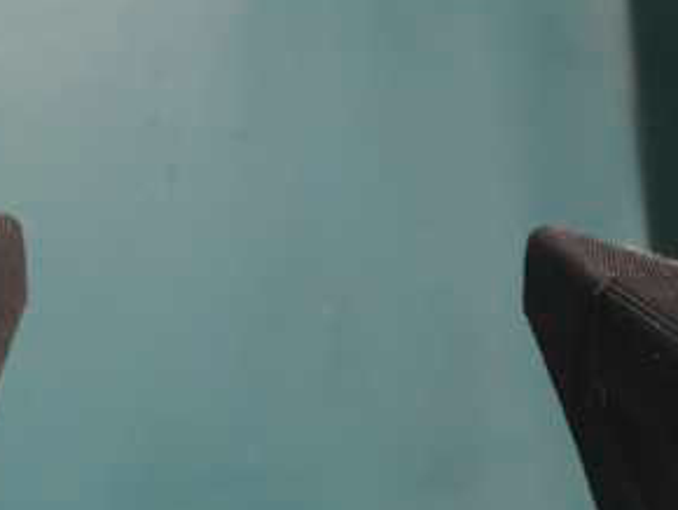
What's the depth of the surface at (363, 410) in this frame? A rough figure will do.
29 centimeters
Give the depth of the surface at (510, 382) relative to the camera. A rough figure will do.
30 centimeters
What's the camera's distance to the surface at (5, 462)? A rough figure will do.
28 centimeters
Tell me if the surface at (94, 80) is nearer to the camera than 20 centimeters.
no
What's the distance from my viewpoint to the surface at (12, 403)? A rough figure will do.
29 centimeters
